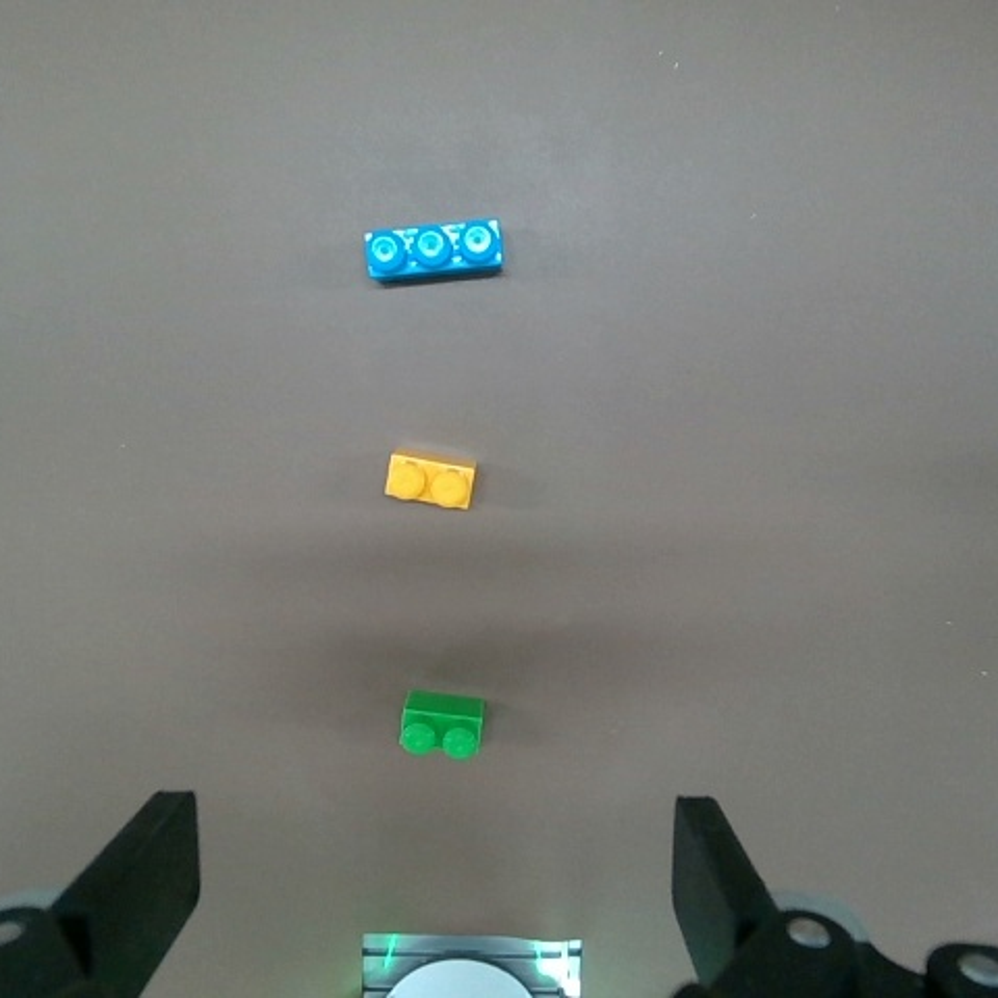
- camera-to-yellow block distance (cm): 59.5
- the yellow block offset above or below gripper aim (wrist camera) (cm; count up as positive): 4.5
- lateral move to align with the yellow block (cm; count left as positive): 3.4
